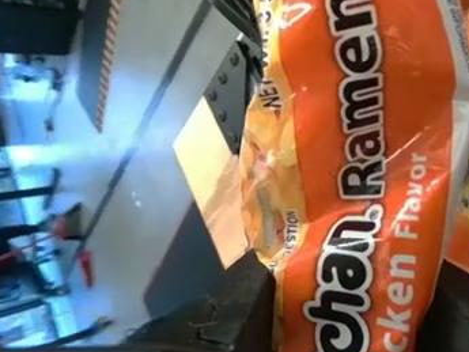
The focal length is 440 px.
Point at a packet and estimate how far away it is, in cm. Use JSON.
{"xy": [365, 108], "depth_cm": 7.6}
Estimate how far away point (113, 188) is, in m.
2.752
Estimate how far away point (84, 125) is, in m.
2.963
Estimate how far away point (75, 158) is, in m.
3.200
